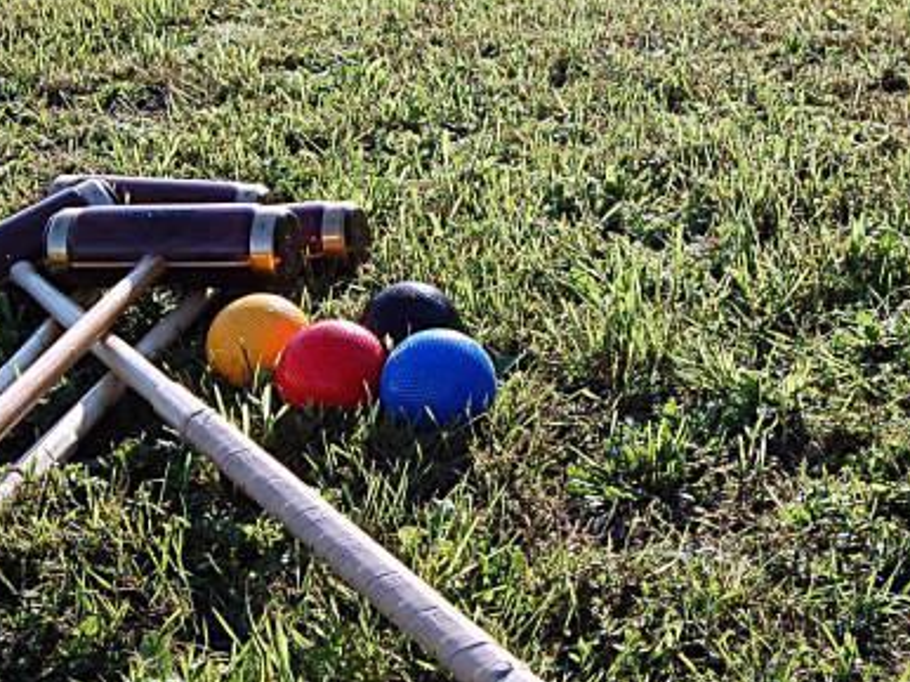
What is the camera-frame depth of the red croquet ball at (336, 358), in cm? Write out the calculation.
Opposite edges: (277, 363), (384, 363)
Real size parallel to the image plane ≈ 20.5 cm
Apparent size = 384 - 277 = 107 px
Focal length ≈ 1430 px
Distance = focal length · real size / apparent size = 1430 · 20.5 / 107 = 274.0 cm
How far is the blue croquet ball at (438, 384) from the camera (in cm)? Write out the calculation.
Opposite edges: (380, 377), (498, 378)
Real size parallel to the image plane ≈ 22.3 cm
Apparent size = √((498 - 380)² + (378 - 377)²) = 118 px
Distance = focal length · real size / apparent size = 1430 · 22.3 / 118 = 270.2 cm
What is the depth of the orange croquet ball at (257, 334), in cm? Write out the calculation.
Opposite edges: (279, 295), (219, 379)
Real size parallel to the image plane ≈ 20.4 cm
Apparent size = √((279 - 219)² + (379 - 295)²) = 103 px
Distance = focal length · real size / apparent size = 1430 · 20.4 / 103 = 283.2 cm
